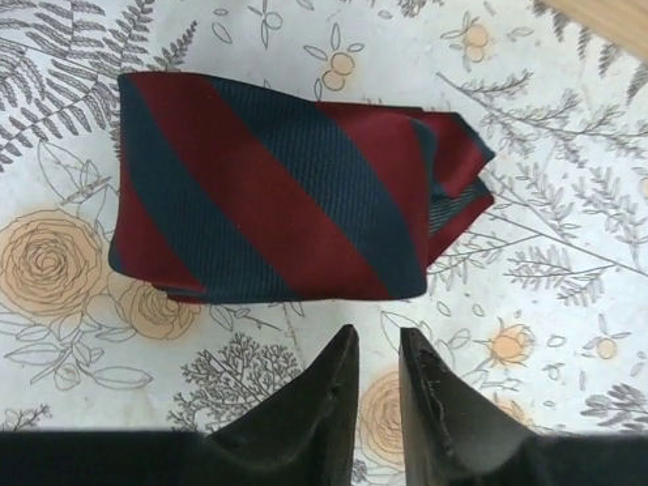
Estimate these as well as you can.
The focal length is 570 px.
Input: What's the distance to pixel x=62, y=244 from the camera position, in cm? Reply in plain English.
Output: It's 21.6 cm away.
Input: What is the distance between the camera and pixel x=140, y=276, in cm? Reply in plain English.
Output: Around 16.6 cm.
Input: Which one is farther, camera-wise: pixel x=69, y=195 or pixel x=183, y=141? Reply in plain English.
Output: Farther: pixel x=69, y=195
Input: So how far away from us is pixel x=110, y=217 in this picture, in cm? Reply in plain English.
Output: Somewhere near 21.9 cm.
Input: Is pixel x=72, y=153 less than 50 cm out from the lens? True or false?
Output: True.
